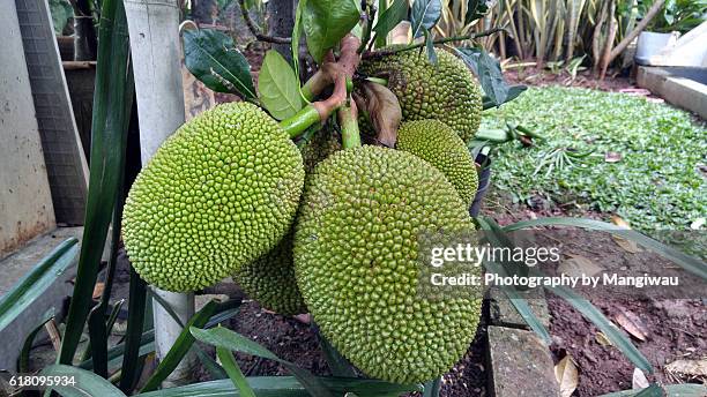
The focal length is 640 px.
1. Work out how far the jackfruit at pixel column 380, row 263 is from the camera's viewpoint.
about 842 mm
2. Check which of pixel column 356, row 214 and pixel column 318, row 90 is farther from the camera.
pixel column 318, row 90
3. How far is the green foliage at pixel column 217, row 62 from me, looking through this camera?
about 965 mm
